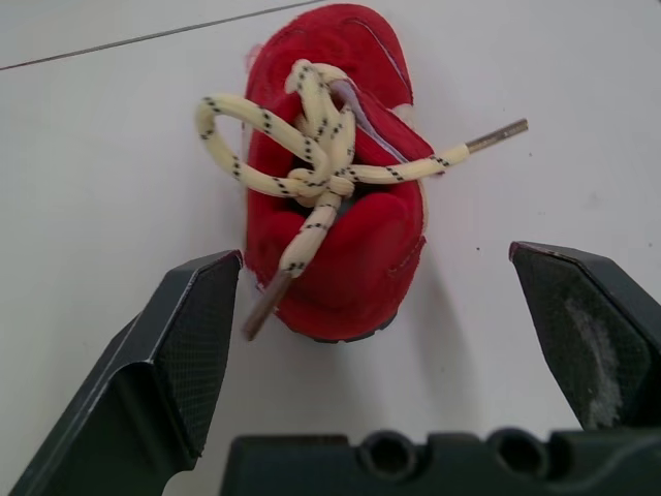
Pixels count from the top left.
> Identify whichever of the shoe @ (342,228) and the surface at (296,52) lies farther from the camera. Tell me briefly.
The surface at (296,52) lies farther out.
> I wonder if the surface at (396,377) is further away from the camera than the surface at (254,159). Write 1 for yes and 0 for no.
1
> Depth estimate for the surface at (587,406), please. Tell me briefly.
The depth is 0.071 metres.
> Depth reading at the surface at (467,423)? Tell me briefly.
Its depth is about 0.123 metres.
